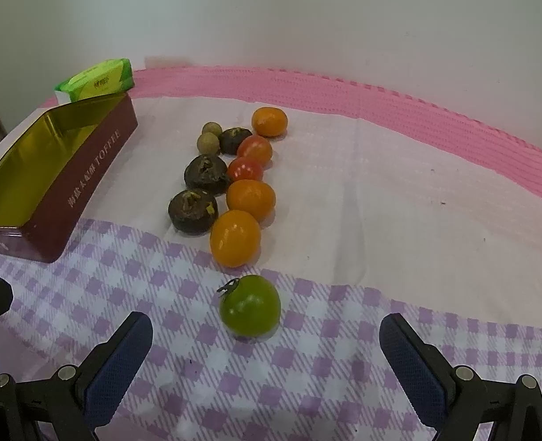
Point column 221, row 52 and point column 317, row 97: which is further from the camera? Point column 221, row 52.
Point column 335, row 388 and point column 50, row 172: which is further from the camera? Point column 50, row 172.
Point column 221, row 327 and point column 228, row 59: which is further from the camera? Point column 228, row 59.
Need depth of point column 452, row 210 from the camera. ~9.7 inches.
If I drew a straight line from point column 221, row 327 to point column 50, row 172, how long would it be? ~12.2 inches.
